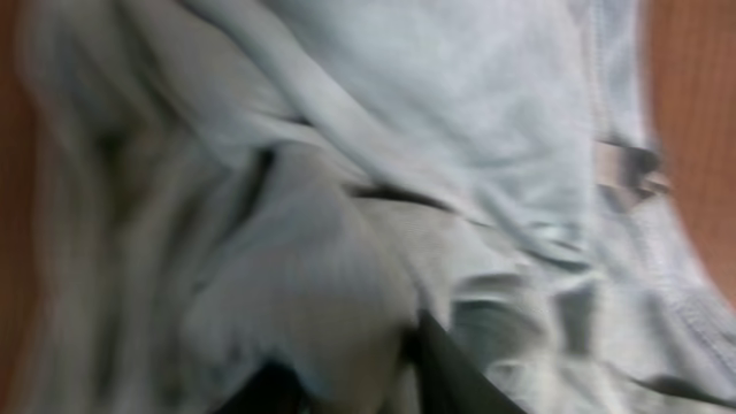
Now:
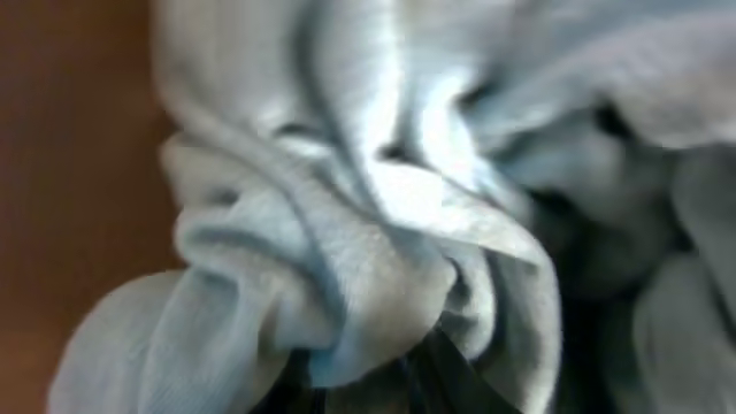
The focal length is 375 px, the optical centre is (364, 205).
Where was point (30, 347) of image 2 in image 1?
out of view
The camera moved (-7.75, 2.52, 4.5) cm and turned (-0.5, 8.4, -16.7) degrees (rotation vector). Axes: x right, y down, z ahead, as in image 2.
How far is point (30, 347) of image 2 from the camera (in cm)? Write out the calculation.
Same point in image 1: out of view, so can't triangulate
Depth by eye ≈ 9.0 cm
